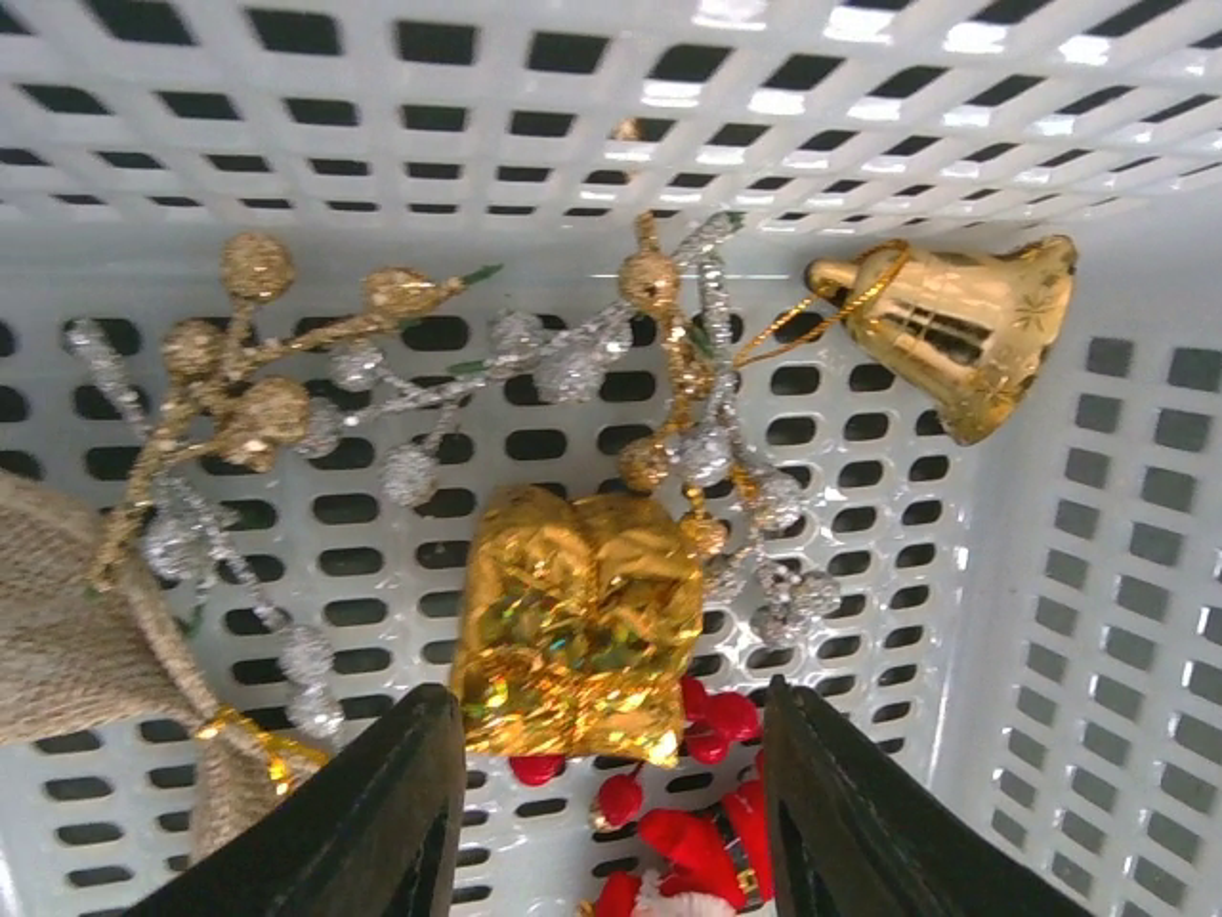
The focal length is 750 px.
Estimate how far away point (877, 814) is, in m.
0.06
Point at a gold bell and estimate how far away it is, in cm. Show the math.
Position in the image: (961, 323)
Endpoints: (940, 252), (949, 434)
Size in pixels = sqrt((949 - 940)^2 + (434 - 252)^2) = 182 px
Actual size: about 3.0 cm
Depth = focal length * actual size / size in pixels = 750 * 3.0 / 182 = 12.4 cm
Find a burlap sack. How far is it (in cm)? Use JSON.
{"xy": [90, 660], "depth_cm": 10.6}
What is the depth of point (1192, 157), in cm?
8.7
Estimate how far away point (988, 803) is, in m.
0.17
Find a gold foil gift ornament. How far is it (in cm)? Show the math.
Position in the image: (583, 591)
Endpoints: (567, 756), (589, 497)
Size in pixels = sqrt((589 - 567)^2 + (756 - 497)^2) = 260 px
Actual size: about 4.0 cm
Depth = focal length * actual size / size in pixels = 750 * 4.0 / 260 = 11.5 cm
